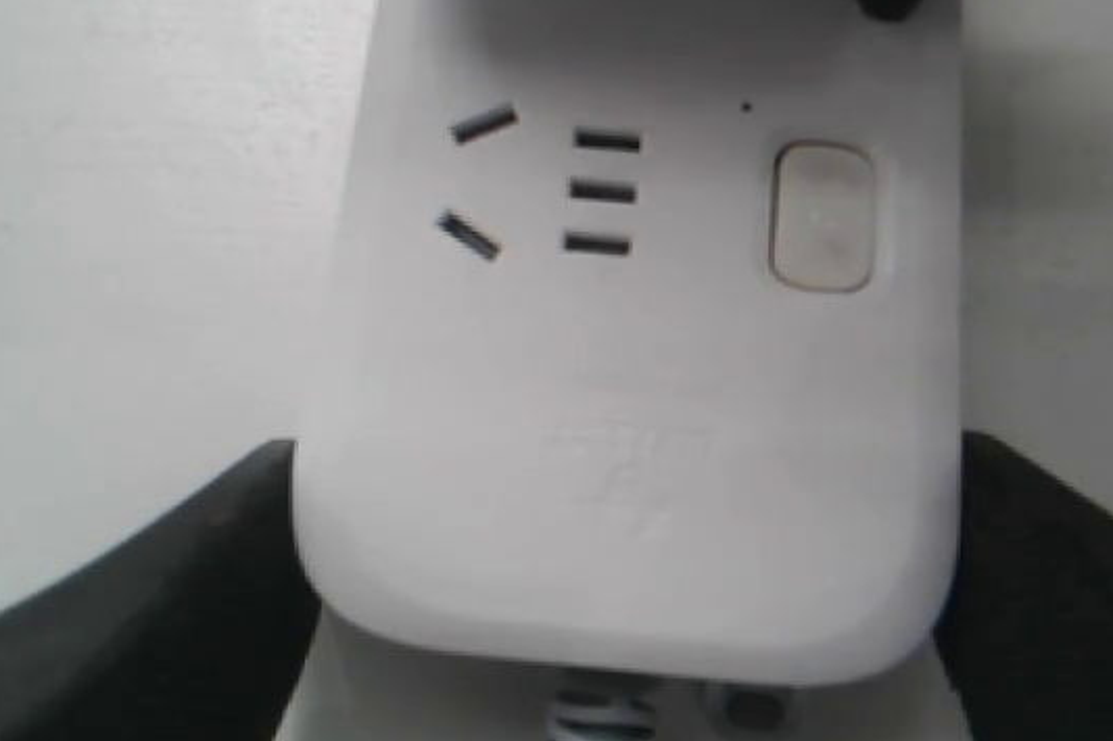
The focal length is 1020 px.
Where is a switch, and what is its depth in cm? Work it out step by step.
Position in the image: (823, 226)
Edge pixels: (823, 145), (823, 291)
Size in the image = 291 − 145 = 146 px
Physical size ≈ 1.7 cm
Distance from the camera = focal length × physical size ÷ size in the image = 1020 × 1.7 ÷ 146 = 11.9 cm
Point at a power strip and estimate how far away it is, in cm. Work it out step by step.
Position in the image: (633, 420)
Edge pixels: (336, 250), (957, 256)
Size in the image = √((957 − 336)² + (256 − 250)²) = 621 px
Physical size ≈ 6.8 cm
Distance from the camera = focal length × physical size ÷ size in the image = 1020 × 6.8 ÷ 621 = 11.2 cm
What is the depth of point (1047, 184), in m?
0.15
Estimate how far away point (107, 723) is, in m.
0.08
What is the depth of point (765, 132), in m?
0.12
